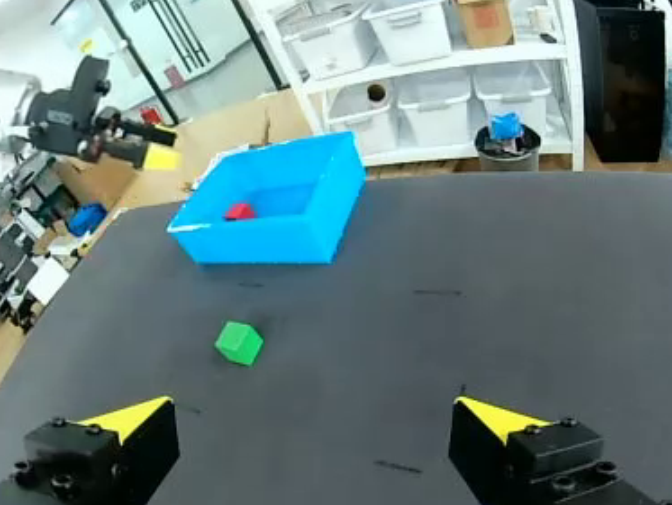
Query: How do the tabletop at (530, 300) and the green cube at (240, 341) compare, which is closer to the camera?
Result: tabletop
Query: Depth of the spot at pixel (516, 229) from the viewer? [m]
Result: 0.35
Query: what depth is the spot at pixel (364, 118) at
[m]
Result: 1.53
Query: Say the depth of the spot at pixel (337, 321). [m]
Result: 0.36
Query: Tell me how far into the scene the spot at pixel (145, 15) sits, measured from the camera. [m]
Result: 3.14
